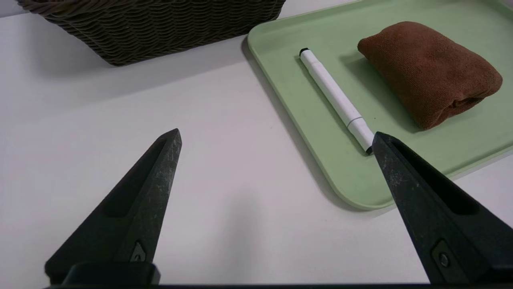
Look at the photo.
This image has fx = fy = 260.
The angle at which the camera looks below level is 59 degrees.
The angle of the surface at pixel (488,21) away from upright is 90 degrees.
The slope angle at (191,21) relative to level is 69 degrees.
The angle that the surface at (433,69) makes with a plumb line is 69 degrees.
